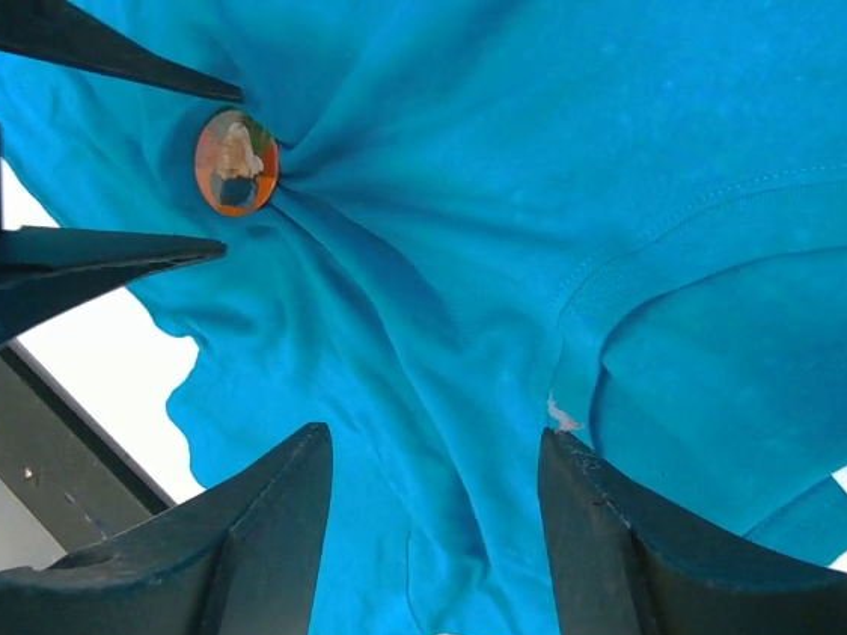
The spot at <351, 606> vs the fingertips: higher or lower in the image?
In the image, the spot at <351, 606> appears lower than the fingertips.
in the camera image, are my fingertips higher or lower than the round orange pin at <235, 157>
The fingertips are lower in the camera image.
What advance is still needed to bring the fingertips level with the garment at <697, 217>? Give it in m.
Approx. 0.066 m.
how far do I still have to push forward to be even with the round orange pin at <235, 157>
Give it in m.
0.154 m ahead.
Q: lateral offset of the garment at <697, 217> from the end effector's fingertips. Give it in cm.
7.3 cm right, approximately.
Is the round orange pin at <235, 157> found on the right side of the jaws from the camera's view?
no
